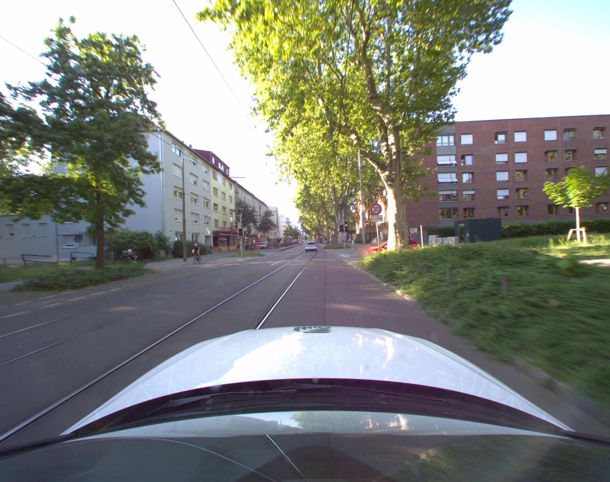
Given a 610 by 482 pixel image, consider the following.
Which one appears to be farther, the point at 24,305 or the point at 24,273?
the point at 24,273

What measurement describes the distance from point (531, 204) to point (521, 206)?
1830mm

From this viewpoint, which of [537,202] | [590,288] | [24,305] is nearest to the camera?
[590,288]

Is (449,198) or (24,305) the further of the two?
(449,198)

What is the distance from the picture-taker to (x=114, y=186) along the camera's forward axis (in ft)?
39.6

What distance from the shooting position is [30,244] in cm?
2630

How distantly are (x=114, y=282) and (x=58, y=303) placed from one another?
4.40 m

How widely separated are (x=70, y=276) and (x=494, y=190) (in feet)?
170

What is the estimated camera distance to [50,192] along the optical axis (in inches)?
383

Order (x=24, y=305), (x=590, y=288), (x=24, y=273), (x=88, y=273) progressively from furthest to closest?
1. (x=24, y=273)
2. (x=88, y=273)
3. (x=24, y=305)
4. (x=590, y=288)

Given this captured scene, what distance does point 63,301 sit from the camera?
23.8 ft

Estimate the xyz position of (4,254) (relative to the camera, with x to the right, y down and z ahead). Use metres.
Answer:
(-35.08, 1.63, 26.29)

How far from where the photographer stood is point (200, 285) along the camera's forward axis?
865cm

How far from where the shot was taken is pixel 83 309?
5.91 meters

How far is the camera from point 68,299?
7481 mm

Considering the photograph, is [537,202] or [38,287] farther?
[537,202]

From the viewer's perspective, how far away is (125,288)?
356 inches

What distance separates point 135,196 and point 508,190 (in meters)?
51.2

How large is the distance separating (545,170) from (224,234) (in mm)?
56106

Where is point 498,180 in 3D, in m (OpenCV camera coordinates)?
(32.10, -9.89, 38.76)

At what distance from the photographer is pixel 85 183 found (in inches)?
416

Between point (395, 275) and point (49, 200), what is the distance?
53.1 feet

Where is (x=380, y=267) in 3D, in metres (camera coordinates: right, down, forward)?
(2.95, 1.13, 9.49)
